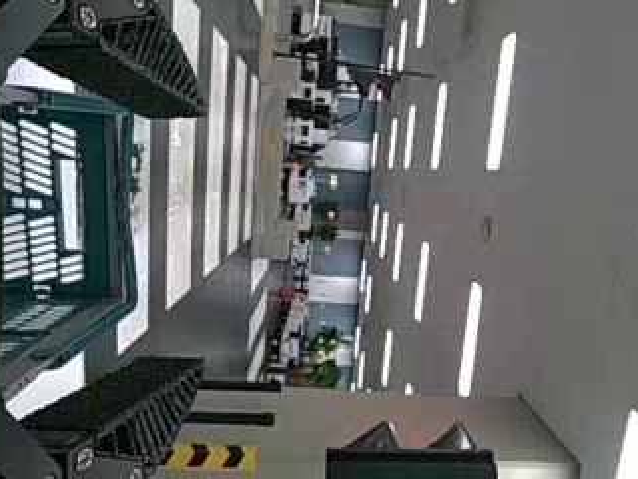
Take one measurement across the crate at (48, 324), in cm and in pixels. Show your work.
Real span ≈ 20.1 cm
Opposite edges: (66, 361), (70, 95)
Span in pixels = √((70 − 66)² + (361 − 95)²) = 266 px
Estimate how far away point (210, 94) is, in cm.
375.7
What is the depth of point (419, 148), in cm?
782.0
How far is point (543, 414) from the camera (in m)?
2.976
